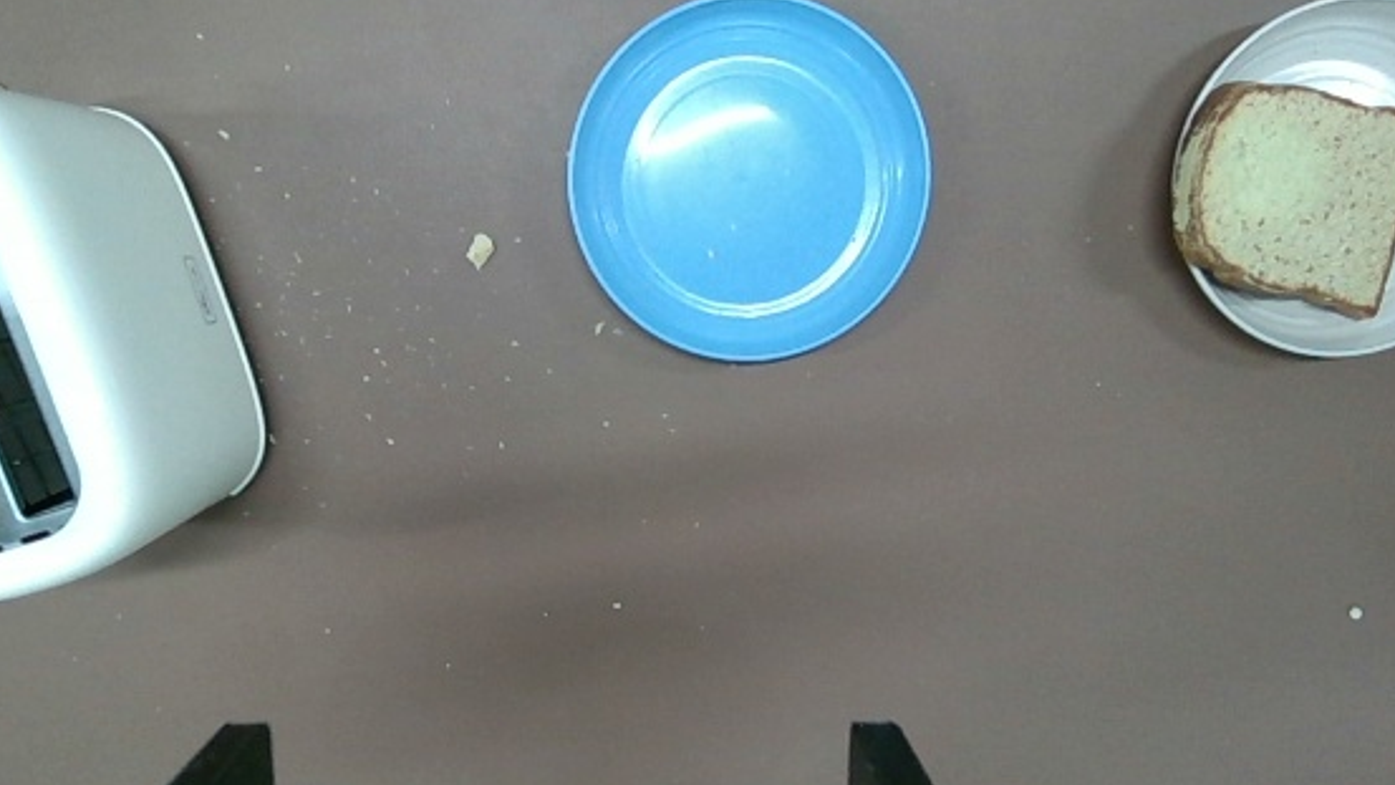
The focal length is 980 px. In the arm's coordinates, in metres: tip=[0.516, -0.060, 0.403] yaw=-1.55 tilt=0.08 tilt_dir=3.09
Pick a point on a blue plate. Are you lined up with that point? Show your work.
Blue plate: at (750, 160)
Where the gripper would land: (612, 366)
Offset right in the picture ~ 0.079 m
Offset up in the picture ~ 0.115 m
Picture right, in the arm's axes = (cos(yaw), sin(yaw)) = (cos(-1.55), sin(-1.55)) = (0.021, -1.000)
Picture up, in the arm's axes = (-sin(yaw), cos(yaw)) = (1.000, 0.021)
Move = offset right * picture right + offset up * picture up = 0.079 * (0.021, -1.000) + 0.115 * (1.000, 0.021) = (0.117, -0.077) m
New position = tip + move = (0.516, -0.060) + (0.117, -0.077) = (0.633, -0.137) m
Distance to move = sqrt(0.117**2 + (-0.077)**2) = 0.140 m
Lined up (within 0.02 m)? 0.140 >= 0.02, so no
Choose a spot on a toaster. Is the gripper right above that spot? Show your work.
Toaster: at (26, 225)
Where the gripper would land: (612, 366)
Offset right in the picture ~ -0.237 m
Offset up in the picture ~ 0.087 m
Picture right, in the arm's axes = (cos(yaw), sin(yaw)) = (cos(-1.55), sin(-1.55)) = (0.021, -1.000)
Picture up, in the arm's axes = (-sin(yaw), cos(yaw)) = (1.000, 0.021)
Move = offset right * picture right + offset up * picture up = -0.237 * (0.021, -1.000) + 0.087 * (1.000, 0.021) = (0.082, 0.239) m
New position = tip + move = (0.516, -0.060) + (0.082, 0.239) = (0.598, 0.179) m
Distance to move = sqrt(0.082**2 + 0.239**2) = 0.253 m
Lined up (within 0.02 m)? 0.253 >= 0.02, so no
